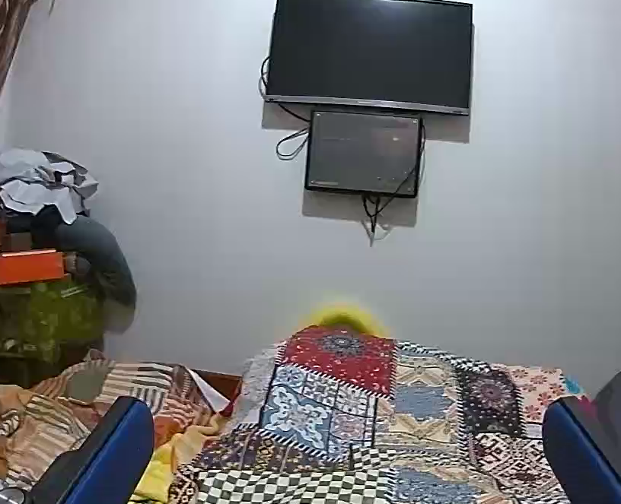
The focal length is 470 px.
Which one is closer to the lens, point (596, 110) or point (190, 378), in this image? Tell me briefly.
It's point (190, 378).
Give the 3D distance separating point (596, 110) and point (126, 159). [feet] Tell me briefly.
The distance is about 6.2 ft.
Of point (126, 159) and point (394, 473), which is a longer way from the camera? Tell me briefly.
Looks like point (126, 159).
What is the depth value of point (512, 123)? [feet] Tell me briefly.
I'd estimate 5.1 ft.
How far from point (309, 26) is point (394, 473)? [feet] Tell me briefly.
Roughly 5.0 ft in a straight line.
